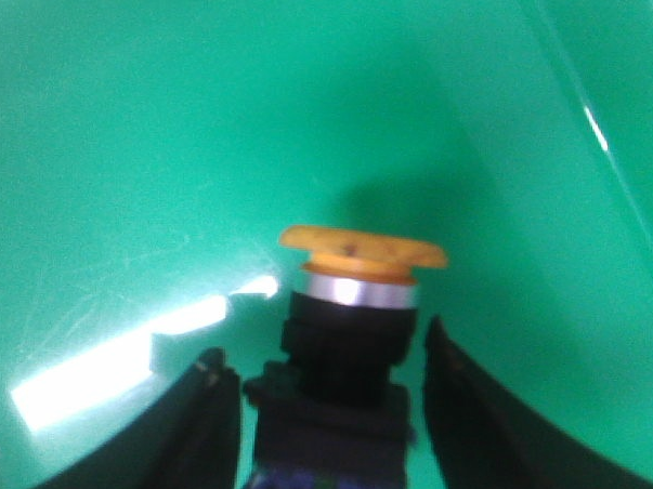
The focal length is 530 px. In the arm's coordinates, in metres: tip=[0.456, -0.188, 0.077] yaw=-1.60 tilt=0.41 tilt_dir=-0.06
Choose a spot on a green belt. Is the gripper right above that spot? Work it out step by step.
Green belt: pixel (140, 132)
Spot straight below the gripper: (332, 384)
Gap right in the image ≈ -0.052 m
Gap up in the image ≈ 0.066 m
Image right, in the arm's axes = (cos(yaw), sin(yaw)) = (cos(-1.60), sin(-1.60)) = (-0.029, -1.000)
Image up, in the arm's axes = (-sin(yaw), cos(yaw)) = (1.000, -0.029)
Move = gap right × image right + gap up × image up = -0.052 × (-0.029, -1.000) + 0.066 × (1.000, -0.029) = (0.068, 0.050) m
Target = tip + move = (0.456, -0.188) + (0.068, 0.050) = (0.524, -0.138) m
Distance to move = √(0.068² + 0.050²) = 0.084 m
Lined up (within 0.02 m)? 0.084 ≥ 0.02, so no
